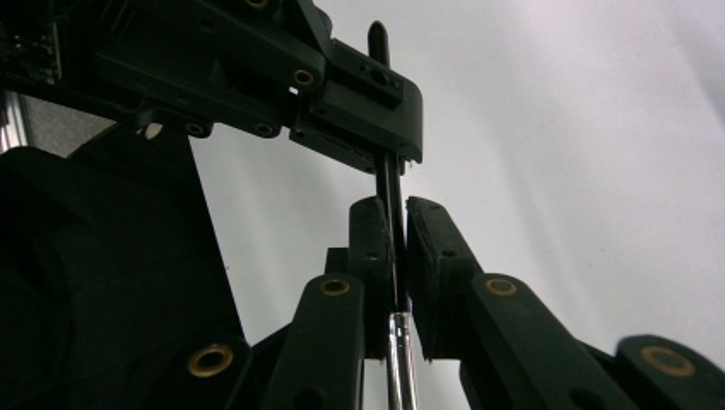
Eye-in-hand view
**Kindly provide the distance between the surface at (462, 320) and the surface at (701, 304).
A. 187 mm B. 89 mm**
A. 187 mm

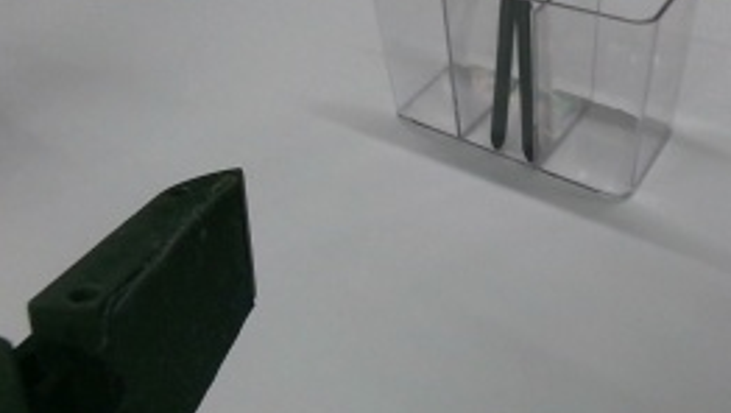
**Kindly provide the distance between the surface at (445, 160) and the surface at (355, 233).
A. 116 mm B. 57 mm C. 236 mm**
B. 57 mm

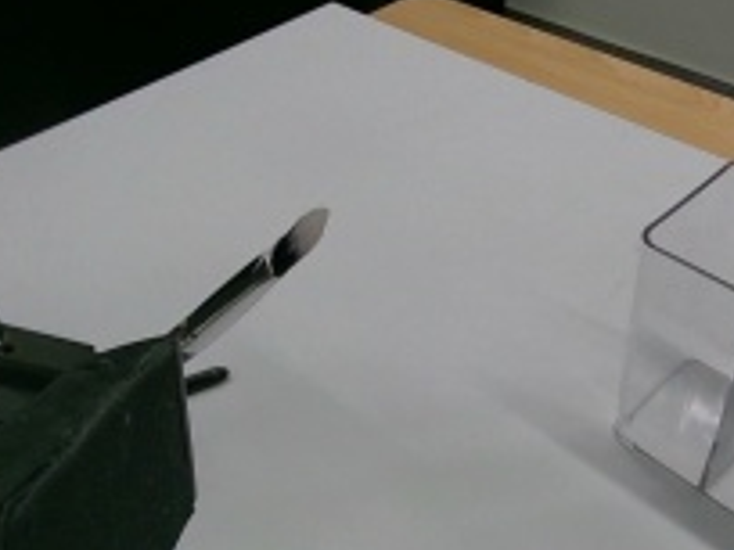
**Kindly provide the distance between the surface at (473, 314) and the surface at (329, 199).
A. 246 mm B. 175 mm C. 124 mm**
C. 124 mm

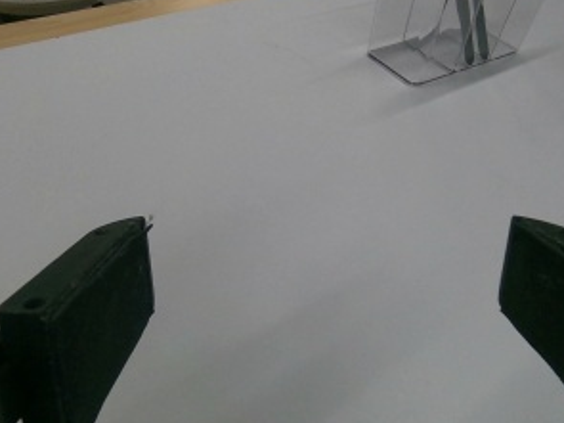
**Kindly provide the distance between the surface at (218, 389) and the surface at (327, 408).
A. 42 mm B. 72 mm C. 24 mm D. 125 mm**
A. 42 mm

